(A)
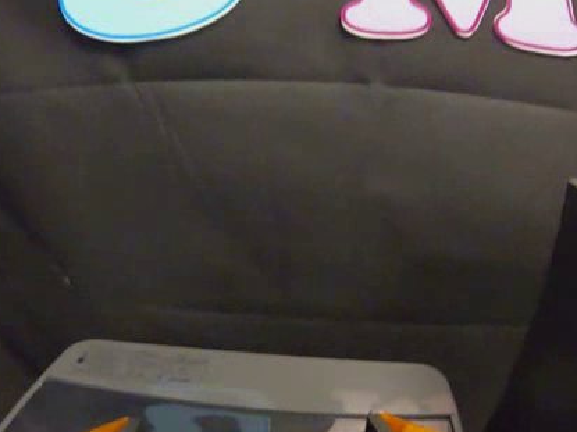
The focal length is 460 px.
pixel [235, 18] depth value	544 millimeters.
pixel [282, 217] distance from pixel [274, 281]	113 millimeters.
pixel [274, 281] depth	659 millimeters.
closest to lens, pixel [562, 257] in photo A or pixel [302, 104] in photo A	Pixel [562, 257] in photo A.
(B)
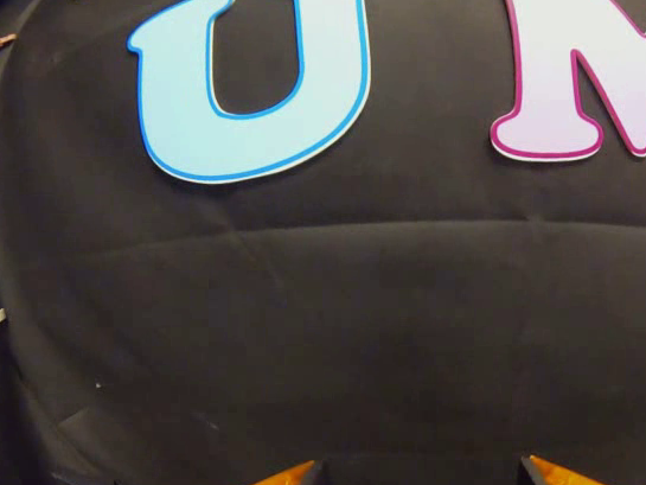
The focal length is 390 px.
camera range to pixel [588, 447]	390 millimeters.
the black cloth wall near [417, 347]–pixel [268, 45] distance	432 millimeters.
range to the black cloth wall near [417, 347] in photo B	417 millimeters.
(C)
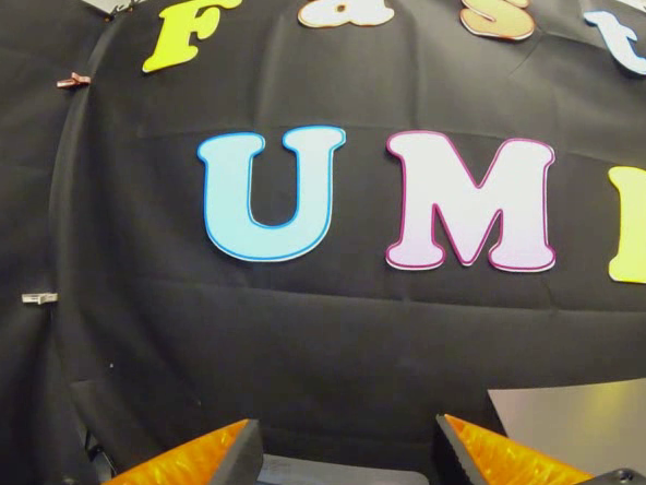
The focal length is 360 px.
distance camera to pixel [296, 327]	720 millimeters.
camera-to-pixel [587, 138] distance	634 millimeters.
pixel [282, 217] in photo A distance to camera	626 millimeters.
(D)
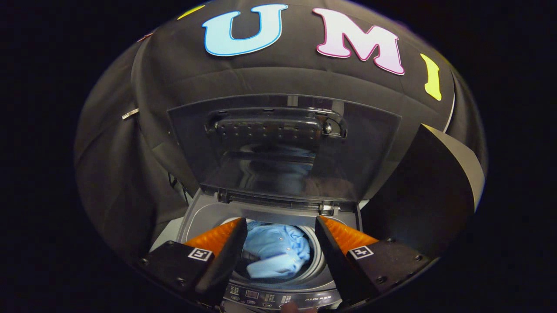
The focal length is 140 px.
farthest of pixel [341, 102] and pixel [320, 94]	Pixel [320, 94].
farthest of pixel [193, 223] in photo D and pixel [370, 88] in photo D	Pixel [370, 88] in photo D.
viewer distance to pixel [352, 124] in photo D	157 millimeters.
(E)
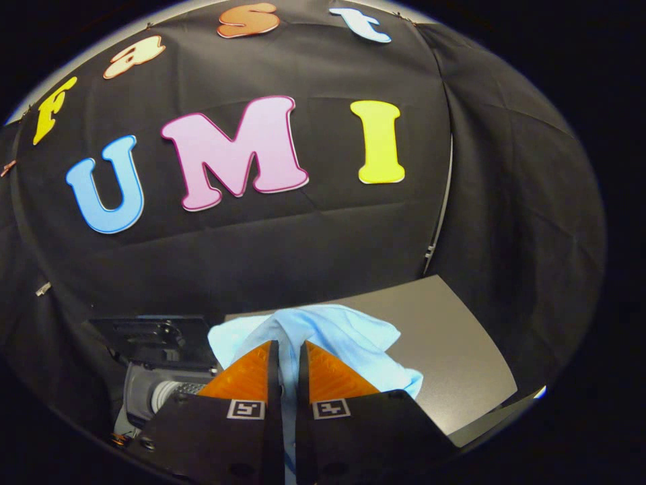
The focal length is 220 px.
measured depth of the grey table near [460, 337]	240 millimeters.
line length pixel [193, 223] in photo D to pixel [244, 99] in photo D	301 millimeters.
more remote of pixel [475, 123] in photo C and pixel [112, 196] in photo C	Pixel [112, 196] in photo C.
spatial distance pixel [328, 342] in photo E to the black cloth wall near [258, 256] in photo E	560 millimeters.
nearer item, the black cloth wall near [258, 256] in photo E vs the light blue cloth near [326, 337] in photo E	The light blue cloth.
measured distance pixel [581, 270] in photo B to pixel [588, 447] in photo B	332 millimeters.
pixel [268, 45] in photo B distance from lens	382 millimeters.
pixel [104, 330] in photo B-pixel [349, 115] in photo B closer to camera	Pixel [349, 115] in photo B.
